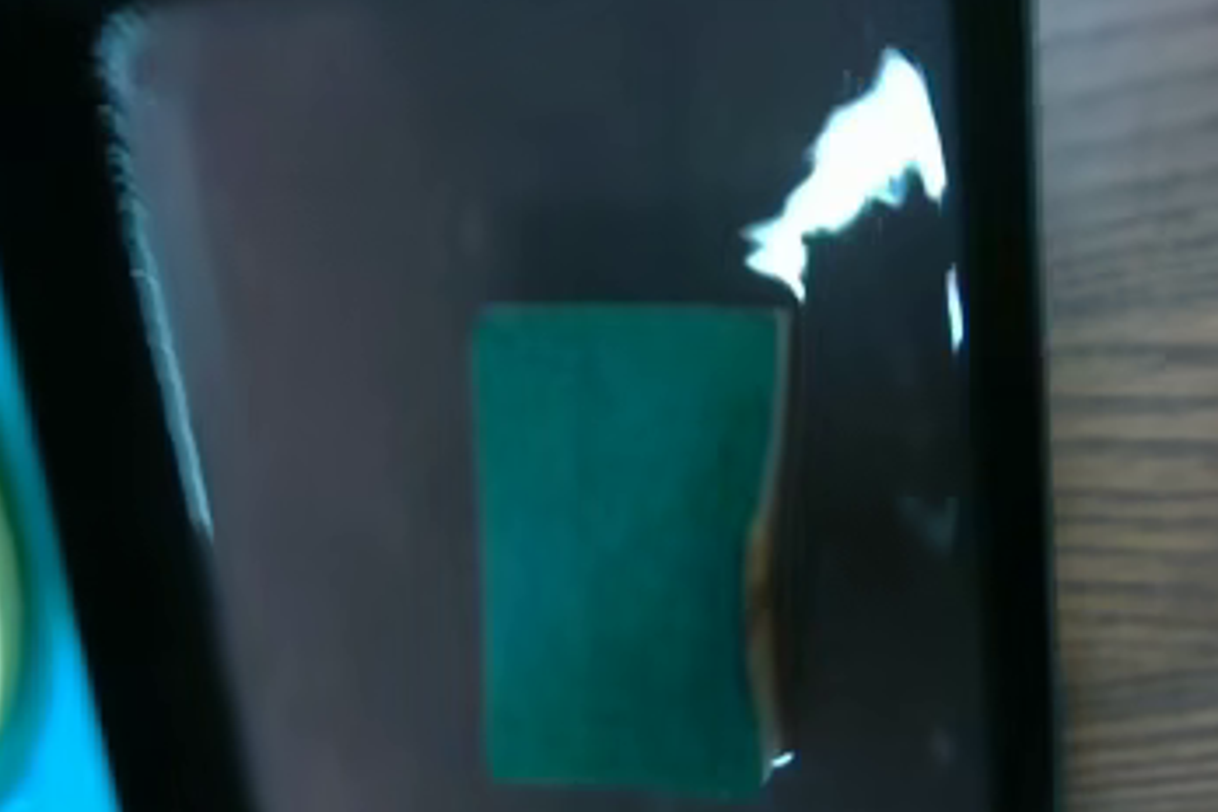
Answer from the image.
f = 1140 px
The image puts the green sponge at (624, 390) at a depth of 8 in.
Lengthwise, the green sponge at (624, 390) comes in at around 4 in.
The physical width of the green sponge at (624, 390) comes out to 2 in.
